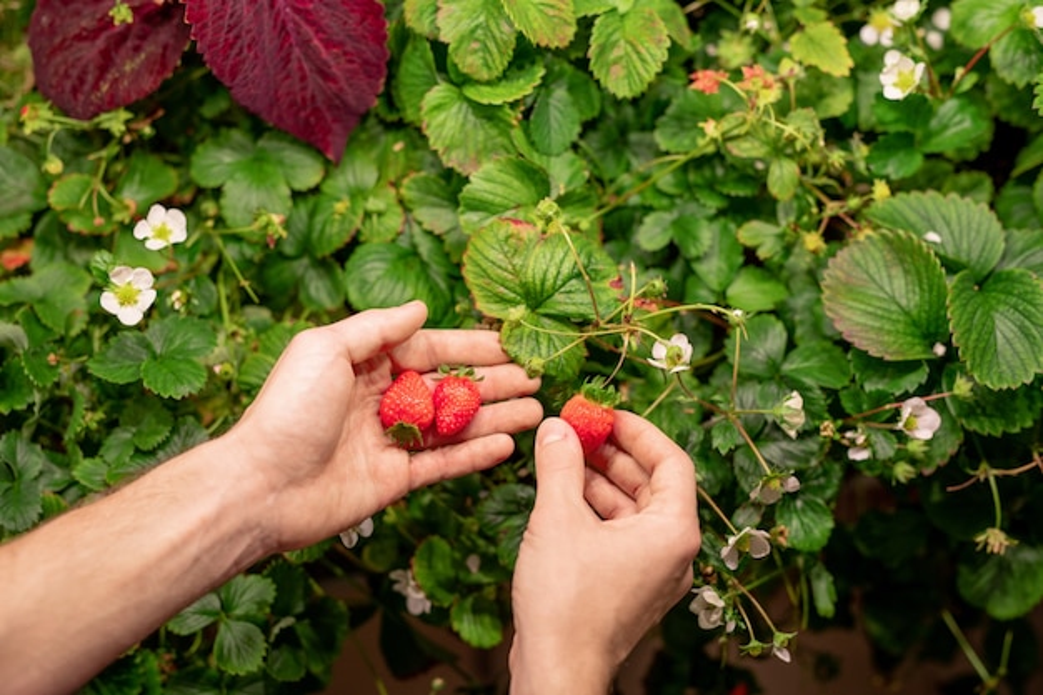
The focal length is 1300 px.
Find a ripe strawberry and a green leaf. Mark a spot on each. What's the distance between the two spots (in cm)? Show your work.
Ripe strawberry: at (407, 410), depth ≈ 63.7 cm
Green leaf: at (537, 272), depth ≈ 64.5 cm
Offset across the image ≈ 9.3 cm
Depth offset = 64.5 - 63.7 = 0.8 cm
Distance = √(offset across the image² + depth offset²) = √(9.3² + 0.8²) = 9.3 cm
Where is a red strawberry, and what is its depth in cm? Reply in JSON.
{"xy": [592, 414], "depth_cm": 62.9}
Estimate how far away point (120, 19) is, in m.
0.695
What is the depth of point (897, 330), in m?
0.670
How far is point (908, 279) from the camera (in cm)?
67.4
